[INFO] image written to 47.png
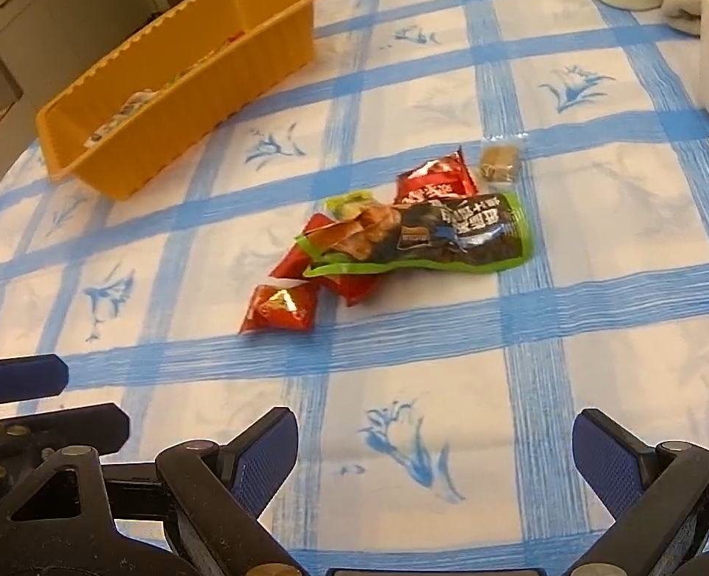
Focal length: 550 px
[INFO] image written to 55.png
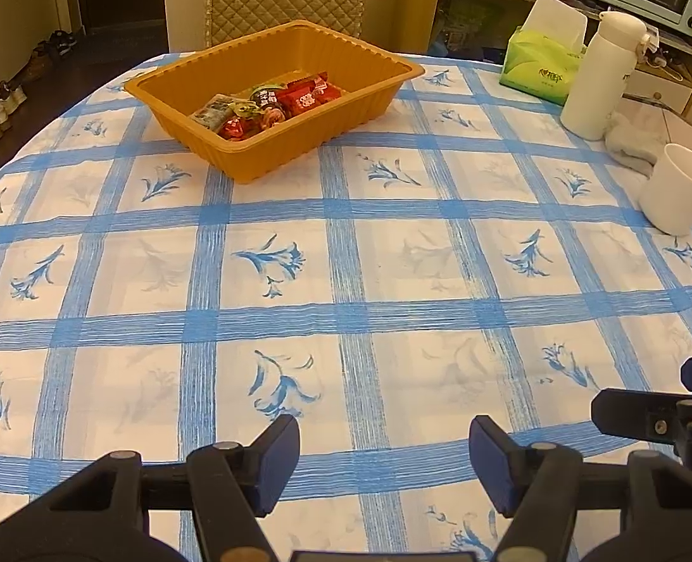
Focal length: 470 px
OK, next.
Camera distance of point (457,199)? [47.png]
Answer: 28.4 cm
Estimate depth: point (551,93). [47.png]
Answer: 33.6 cm
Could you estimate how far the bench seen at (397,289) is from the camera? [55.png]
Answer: 37.1 cm
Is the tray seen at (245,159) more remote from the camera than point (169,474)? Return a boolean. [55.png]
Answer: true
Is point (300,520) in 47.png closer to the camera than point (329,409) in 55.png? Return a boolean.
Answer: true
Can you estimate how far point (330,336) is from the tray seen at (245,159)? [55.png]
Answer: 17.9 cm
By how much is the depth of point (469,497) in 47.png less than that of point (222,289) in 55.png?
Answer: 15.1 cm
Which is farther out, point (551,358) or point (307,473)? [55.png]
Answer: point (551,358)
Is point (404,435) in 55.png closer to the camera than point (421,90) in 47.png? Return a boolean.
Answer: true
